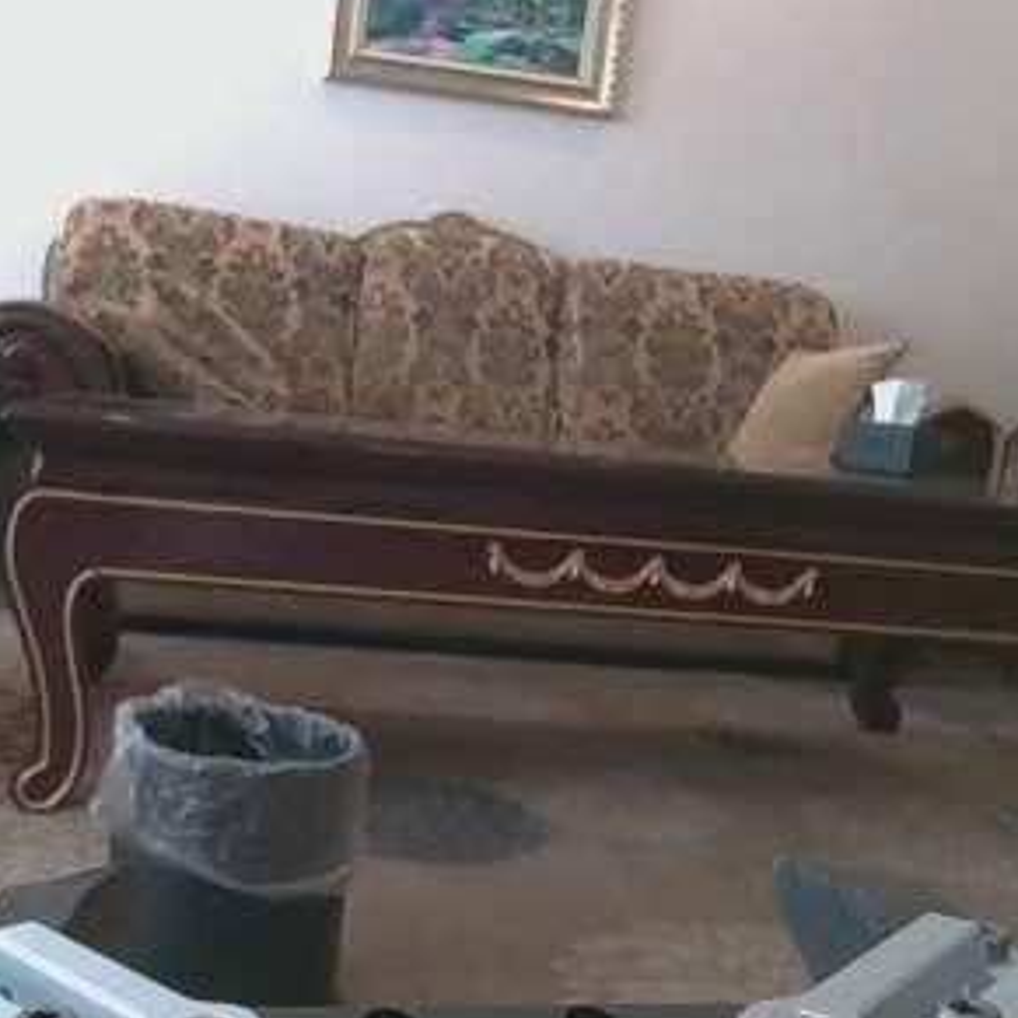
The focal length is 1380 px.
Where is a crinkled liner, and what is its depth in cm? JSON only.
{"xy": [229, 788], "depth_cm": 114.2}
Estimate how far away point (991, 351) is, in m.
4.106
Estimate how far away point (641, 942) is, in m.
1.534
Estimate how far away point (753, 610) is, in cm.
188.1
